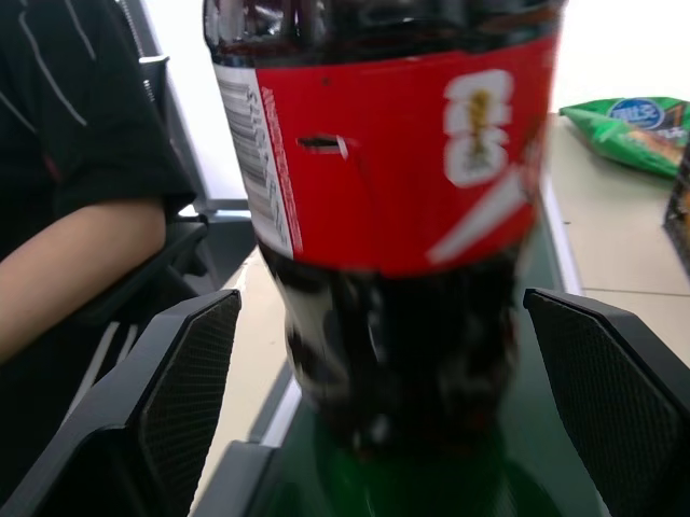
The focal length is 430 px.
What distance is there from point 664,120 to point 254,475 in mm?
495

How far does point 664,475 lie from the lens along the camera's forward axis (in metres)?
0.06

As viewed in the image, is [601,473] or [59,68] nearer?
[601,473]

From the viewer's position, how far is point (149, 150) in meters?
0.45

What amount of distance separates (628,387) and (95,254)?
1.553 ft

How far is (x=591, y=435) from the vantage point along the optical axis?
76mm

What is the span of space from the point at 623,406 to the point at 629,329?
0.043ft

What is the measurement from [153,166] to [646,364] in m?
0.48

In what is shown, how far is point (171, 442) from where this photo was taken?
0.06 m

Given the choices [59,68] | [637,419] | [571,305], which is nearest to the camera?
[637,419]

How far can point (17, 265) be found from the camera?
1.243 ft

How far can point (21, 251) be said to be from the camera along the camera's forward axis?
0.39 m

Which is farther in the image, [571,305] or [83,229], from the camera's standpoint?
[83,229]

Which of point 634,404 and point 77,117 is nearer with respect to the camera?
point 634,404

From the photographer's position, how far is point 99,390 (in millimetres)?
61

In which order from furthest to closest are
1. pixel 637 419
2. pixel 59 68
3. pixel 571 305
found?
1. pixel 59 68
2. pixel 571 305
3. pixel 637 419

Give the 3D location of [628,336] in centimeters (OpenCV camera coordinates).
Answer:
(4.7, 1.3, 6.9)

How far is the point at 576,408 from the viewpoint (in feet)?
0.27

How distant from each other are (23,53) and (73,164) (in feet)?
0.34

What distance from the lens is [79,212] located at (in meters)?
0.43

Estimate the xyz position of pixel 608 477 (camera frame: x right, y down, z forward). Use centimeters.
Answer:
(4.5, 3.7, 7.1)

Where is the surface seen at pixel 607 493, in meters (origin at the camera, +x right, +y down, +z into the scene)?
(0.045, 0.040, 0.071)

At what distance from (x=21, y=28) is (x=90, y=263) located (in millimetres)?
219
